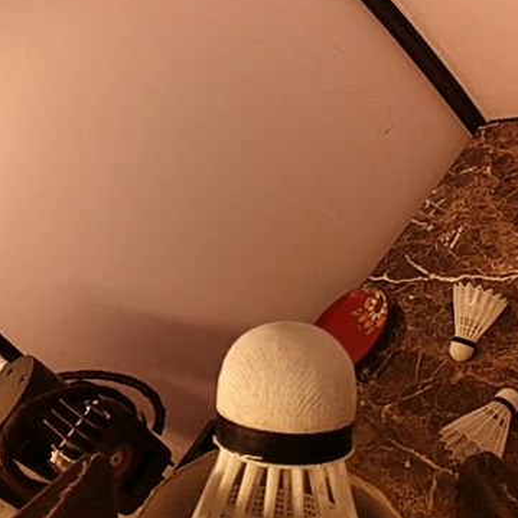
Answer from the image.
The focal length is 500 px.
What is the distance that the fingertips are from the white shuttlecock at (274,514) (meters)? roughly 0.009 m
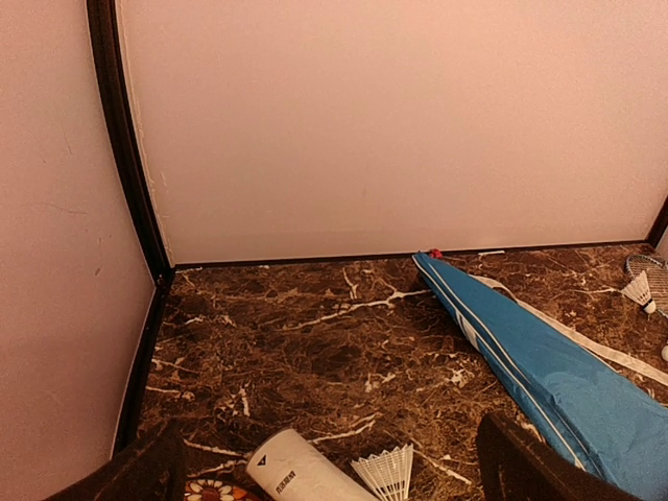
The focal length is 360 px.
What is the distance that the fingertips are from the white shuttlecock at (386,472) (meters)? roughly 0.252 m
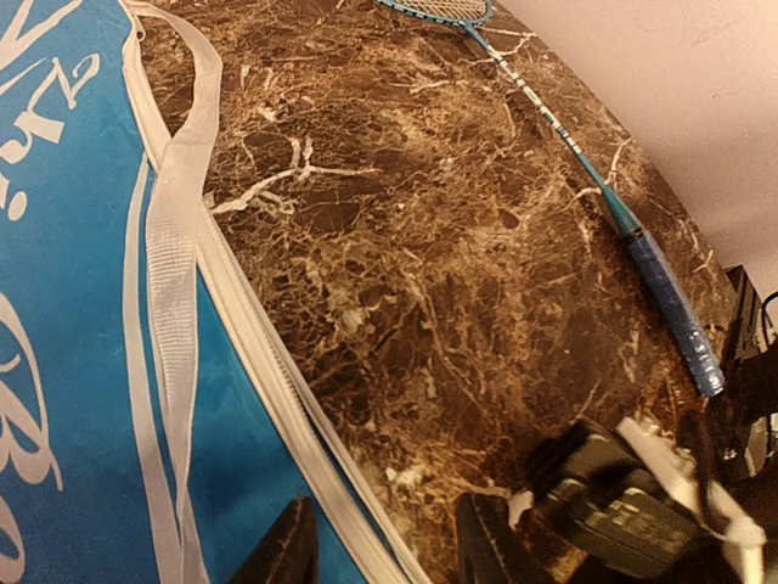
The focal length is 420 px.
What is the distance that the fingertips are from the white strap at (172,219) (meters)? roughly 0.166 m
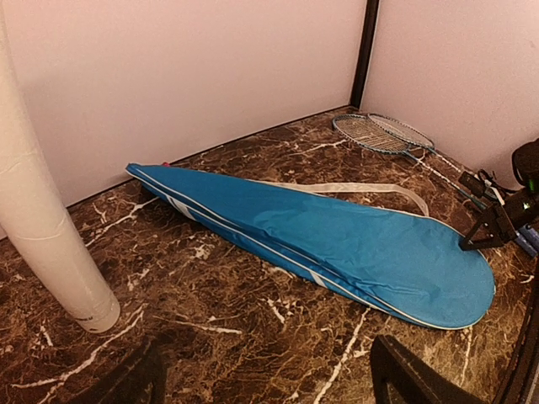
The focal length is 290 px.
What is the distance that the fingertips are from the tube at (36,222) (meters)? roughly 0.217 m
